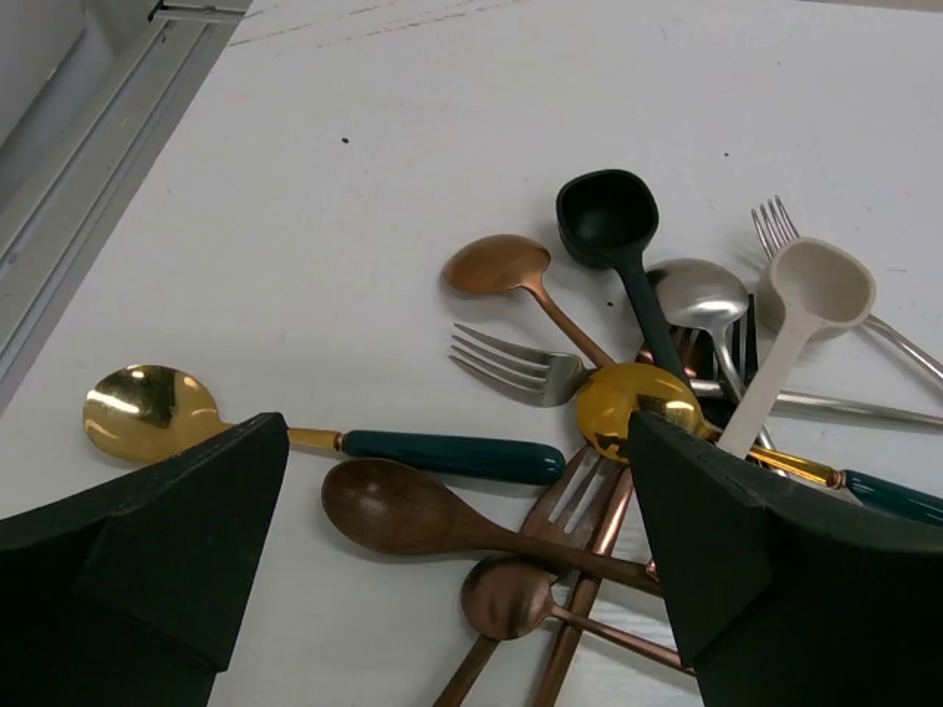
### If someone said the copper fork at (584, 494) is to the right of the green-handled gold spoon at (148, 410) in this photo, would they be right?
yes

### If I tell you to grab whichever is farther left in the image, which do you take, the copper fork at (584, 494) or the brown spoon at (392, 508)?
the brown spoon

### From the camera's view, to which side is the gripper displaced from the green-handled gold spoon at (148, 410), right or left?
right

